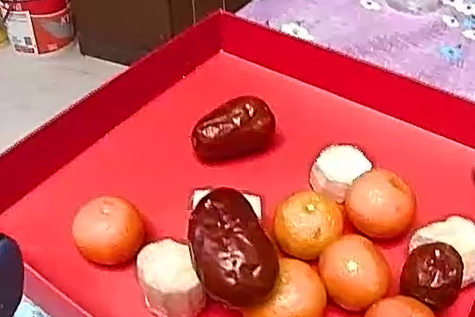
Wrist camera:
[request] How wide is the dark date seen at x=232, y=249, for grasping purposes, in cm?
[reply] 3.0 centimetres wide.
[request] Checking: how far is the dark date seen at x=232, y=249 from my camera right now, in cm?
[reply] Roughly 19.7 centimetres.
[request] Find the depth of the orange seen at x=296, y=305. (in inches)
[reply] Around 8.0 inches.
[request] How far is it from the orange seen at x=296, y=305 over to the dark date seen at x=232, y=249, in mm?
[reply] Best guess: 38 millimetres.
